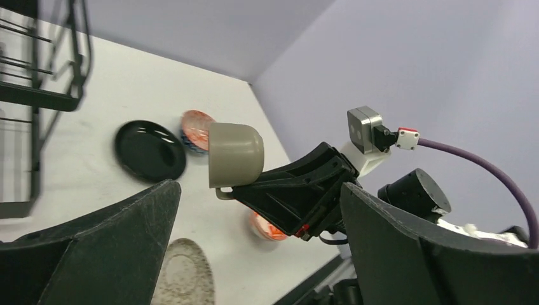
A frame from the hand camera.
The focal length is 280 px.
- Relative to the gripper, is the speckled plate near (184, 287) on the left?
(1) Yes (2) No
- 1
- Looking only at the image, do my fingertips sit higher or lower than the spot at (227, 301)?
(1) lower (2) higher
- 2
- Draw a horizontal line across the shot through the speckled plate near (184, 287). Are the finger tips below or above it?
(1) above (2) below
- 1
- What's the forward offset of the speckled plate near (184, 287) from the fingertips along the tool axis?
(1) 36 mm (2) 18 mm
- 1
